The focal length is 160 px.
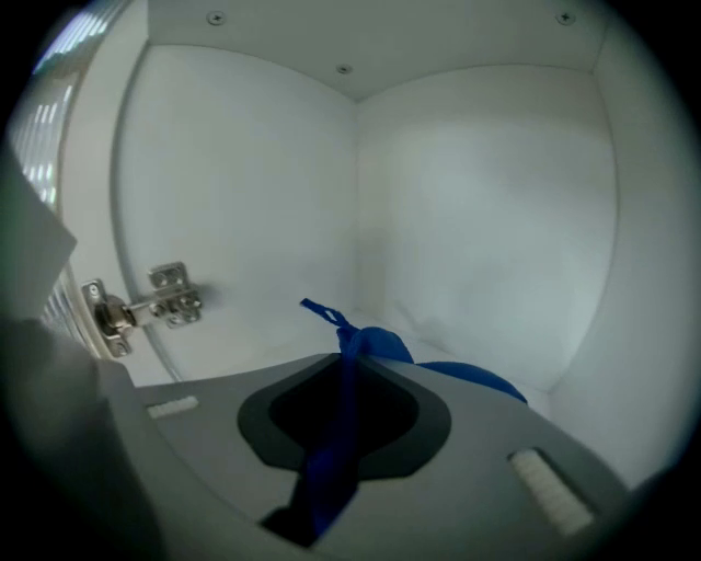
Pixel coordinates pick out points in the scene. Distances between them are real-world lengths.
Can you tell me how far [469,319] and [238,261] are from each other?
21.9 centimetres

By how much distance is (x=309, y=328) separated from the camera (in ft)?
0.65

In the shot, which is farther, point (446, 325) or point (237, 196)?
point (446, 325)

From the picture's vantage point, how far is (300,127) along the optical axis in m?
0.12

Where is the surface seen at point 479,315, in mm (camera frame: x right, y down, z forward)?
(122, 37, 134)

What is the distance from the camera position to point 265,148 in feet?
0.36

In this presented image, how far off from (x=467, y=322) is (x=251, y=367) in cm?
21.7

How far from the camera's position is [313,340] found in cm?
18.2

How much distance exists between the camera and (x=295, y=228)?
0.15 m

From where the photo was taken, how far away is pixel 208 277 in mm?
108

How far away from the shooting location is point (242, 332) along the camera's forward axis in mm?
138

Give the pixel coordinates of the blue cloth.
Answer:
(377, 344)

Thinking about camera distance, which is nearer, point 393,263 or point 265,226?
point 265,226

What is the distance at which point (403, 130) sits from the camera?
0.14m

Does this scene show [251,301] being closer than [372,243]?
Yes

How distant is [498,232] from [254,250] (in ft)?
0.68

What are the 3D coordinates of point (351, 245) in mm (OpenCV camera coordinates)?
(-1, -40, 212)

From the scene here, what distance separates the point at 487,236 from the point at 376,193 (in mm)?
126
